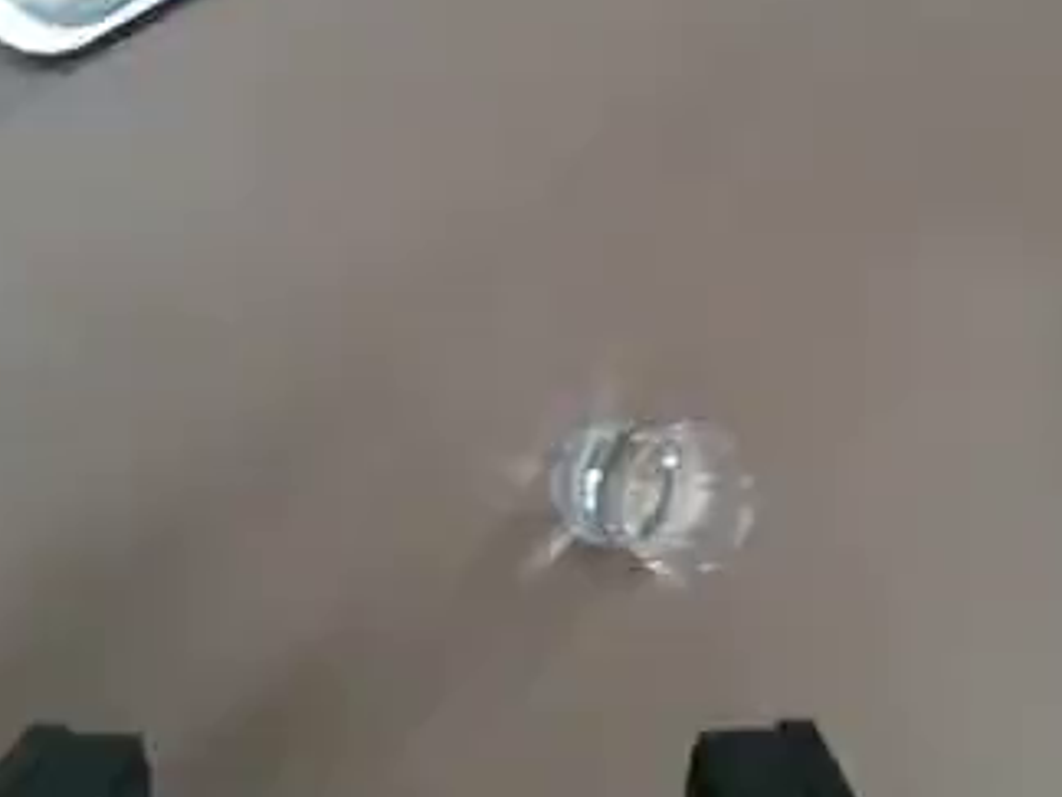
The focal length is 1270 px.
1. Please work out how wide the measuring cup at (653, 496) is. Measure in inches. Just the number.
2.3
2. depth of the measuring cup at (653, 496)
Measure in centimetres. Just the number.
45.2
